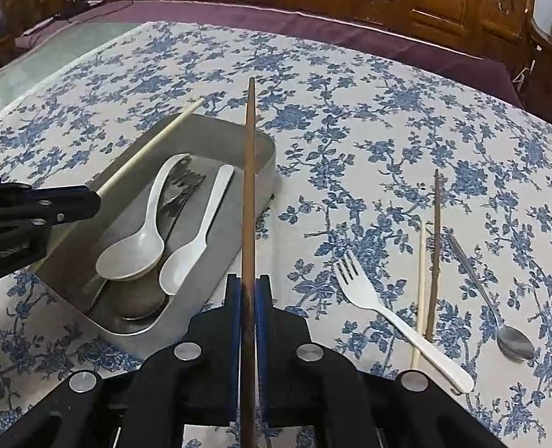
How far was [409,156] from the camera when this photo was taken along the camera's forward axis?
14.35 inches

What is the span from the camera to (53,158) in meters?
0.342

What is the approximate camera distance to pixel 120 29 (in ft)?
2.123

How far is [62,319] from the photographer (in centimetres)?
22.2

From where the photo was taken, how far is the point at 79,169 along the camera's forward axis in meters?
0.330

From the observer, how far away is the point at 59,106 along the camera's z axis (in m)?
0.418

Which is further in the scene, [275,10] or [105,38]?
[275,10]

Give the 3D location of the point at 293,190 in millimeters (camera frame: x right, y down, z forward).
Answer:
(17, -33, 322)

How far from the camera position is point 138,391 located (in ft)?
0.206

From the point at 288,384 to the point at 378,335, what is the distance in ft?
0.592

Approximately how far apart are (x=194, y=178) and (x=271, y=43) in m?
0.386

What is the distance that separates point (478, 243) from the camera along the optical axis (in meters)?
0.288

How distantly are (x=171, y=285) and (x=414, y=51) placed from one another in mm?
995

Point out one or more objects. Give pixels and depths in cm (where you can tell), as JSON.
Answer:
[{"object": "metal spoon", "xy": [489, 299], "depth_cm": 24.9}, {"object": "pale chopstick", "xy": [422, 281], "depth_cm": 25.9}, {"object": "white plastic fork", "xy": [391, 316], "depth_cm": 23.6}, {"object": "tray", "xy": [220, 259], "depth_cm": 23.7}, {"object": "dark brown chopstick", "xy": [250, 191]}]

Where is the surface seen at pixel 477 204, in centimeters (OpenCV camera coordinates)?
(22.3, -1.8, 32.2)

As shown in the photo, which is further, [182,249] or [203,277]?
[182,249]

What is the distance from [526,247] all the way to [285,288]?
0.264 m

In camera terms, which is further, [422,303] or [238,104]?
[238,104]
